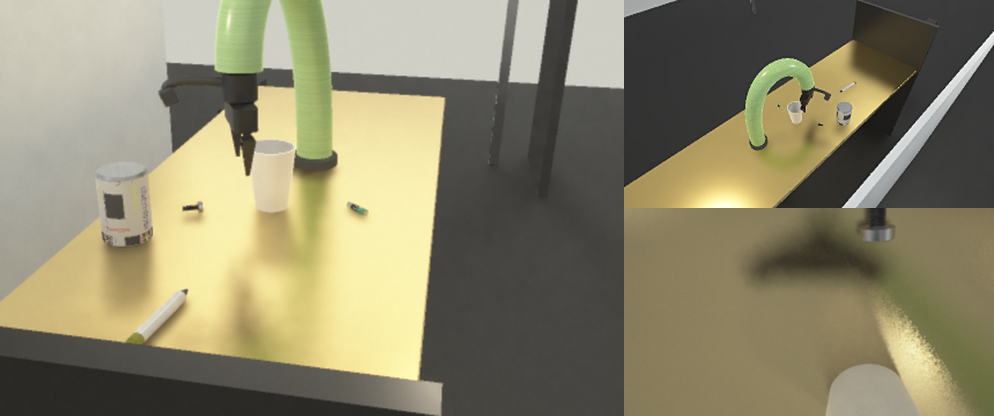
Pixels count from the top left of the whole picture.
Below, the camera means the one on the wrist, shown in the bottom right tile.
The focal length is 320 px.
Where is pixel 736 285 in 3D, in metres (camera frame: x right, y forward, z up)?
(-0.046, 0.203, 0.017)

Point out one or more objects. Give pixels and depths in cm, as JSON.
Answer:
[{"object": "bolt", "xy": [877, 227], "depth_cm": 17.0}]

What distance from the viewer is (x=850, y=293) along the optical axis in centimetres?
20.2

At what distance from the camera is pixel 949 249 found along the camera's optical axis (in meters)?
0.187

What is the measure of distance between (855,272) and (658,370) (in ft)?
0.518

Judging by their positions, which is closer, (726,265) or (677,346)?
(726,265)

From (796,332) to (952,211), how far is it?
118 mm

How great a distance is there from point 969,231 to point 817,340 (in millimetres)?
113

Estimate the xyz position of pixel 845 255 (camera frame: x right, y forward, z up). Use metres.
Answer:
(0.022, 0.192, 0.034)

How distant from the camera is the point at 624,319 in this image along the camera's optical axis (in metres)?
0.217

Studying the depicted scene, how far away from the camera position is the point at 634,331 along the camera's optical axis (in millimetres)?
221

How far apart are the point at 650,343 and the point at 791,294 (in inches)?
4.19

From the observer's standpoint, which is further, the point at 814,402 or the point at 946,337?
the point at 814,402

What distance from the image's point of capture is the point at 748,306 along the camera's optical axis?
209 millimetres

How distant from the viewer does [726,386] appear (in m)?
0.237

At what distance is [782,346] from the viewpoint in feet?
0.721

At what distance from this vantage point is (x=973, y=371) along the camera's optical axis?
0.221 meters

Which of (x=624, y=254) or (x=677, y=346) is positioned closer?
(x=624, y=254)
